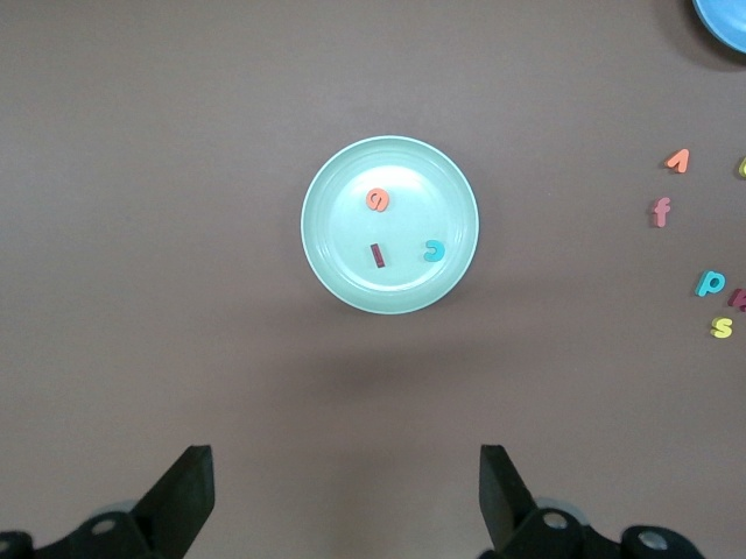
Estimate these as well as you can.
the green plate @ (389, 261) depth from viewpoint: 53 centimetres
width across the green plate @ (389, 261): 20 centimetres
